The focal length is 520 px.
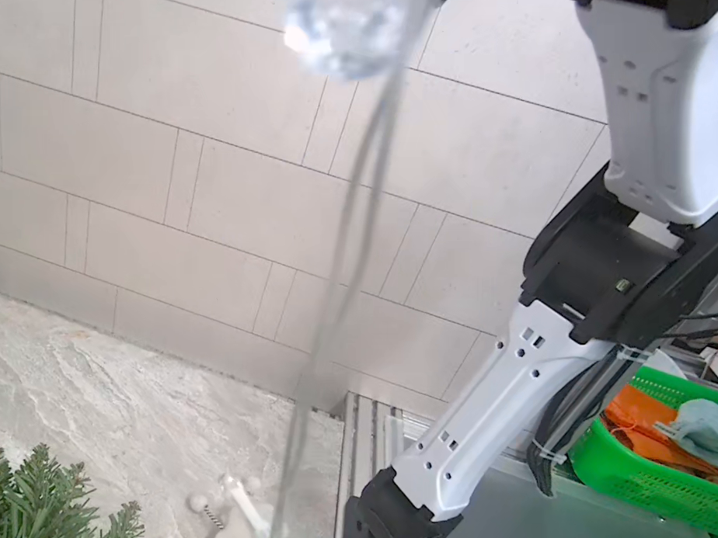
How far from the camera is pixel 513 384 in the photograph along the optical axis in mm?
467

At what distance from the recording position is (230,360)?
0.838 m

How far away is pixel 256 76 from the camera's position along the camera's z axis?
682 mm

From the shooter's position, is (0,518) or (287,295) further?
(287,295)

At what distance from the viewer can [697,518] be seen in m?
0.858

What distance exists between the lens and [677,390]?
3.353ft

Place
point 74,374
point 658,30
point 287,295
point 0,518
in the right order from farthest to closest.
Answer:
point 287,295 > point 74,374 > point 658,30 > point 0,518

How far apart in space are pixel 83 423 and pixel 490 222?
57.4 centimetres

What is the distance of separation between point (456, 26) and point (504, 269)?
283 mm

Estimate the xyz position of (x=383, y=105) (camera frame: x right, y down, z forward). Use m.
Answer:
(0.018, -0.177, 0.697)

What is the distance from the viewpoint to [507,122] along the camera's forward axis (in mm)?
707

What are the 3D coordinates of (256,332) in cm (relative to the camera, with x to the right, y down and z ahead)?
(-16.4, 9.5, 81.7)

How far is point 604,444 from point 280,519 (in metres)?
0.489

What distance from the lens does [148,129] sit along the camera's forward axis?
70.1 centimetres

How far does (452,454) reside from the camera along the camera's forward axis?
1.603 feet

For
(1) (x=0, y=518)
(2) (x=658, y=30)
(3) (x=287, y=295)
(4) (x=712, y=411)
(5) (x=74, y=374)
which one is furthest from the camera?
(4) (x=712, y=411)

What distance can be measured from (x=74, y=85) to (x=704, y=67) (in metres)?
0.666

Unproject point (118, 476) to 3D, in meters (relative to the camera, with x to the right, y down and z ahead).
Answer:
(-0.279, 0.228, 0.543)

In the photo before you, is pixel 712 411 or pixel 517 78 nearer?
pixel 517 78

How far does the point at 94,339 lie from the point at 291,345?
0.312 meters

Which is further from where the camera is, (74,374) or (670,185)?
(74,374)

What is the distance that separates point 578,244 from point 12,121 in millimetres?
720

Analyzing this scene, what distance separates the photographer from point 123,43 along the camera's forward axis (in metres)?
0.663
